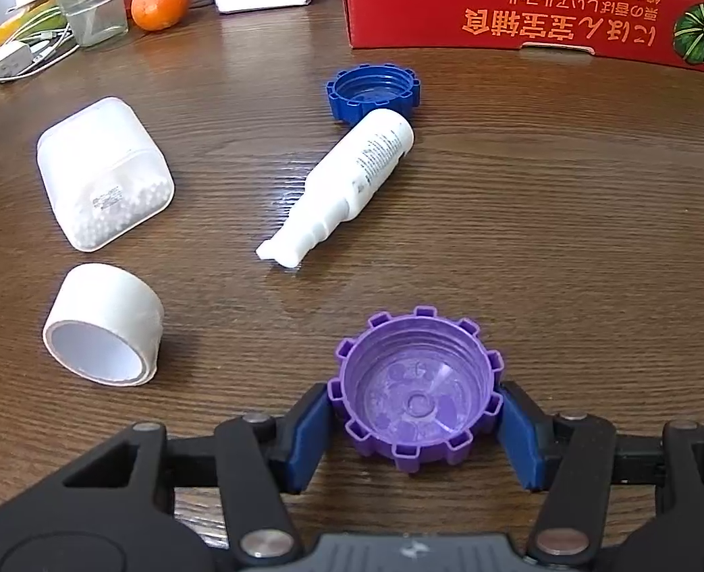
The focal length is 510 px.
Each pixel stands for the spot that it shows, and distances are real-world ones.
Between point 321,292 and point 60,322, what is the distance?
0.105m

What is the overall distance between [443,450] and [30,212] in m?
0.286

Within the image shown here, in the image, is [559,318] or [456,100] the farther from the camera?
[456,100]

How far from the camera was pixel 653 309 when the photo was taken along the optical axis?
0.601ft

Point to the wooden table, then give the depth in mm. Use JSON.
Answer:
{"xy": [555, 229], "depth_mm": 219}

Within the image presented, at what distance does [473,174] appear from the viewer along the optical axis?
0.816ft

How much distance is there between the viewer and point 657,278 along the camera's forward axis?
0.193 m

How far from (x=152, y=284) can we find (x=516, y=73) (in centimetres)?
27.3

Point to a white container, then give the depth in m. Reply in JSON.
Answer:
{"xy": [102, 174], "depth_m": 0.227}

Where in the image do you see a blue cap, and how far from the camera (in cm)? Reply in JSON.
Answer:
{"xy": [375, 94], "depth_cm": 29.0}

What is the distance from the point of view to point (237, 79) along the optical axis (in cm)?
35.0

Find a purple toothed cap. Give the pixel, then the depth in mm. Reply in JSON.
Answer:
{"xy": [420, 402], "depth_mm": 154}

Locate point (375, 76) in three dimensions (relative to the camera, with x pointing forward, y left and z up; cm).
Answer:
(29.3, -1.2, 12.9)

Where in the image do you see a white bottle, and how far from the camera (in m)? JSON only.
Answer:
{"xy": [346, 187], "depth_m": 0.215}

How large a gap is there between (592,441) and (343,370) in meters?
0.079

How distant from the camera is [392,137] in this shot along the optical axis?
23.2cm

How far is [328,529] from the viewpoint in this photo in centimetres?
14.6

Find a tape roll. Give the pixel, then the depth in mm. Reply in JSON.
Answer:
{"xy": [102, 325], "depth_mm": 158}

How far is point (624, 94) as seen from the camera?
0.295 meters

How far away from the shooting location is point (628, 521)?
131mm

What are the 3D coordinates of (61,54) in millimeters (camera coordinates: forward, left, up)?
(478, 351, 263)

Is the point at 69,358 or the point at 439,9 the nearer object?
the point at 69,358

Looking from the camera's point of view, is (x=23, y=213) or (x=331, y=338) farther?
(x=23, y=213)
